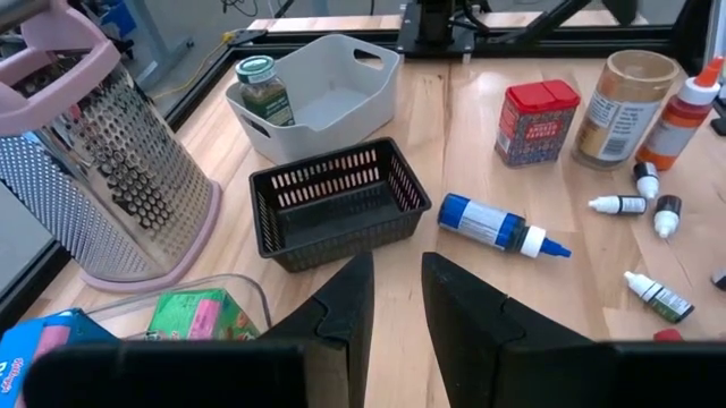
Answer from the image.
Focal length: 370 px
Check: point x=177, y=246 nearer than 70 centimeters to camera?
yes
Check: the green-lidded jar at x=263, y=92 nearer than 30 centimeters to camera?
no
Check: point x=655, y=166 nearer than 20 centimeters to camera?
no
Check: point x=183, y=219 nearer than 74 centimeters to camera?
yes
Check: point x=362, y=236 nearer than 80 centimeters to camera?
yes
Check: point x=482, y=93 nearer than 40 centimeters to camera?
no
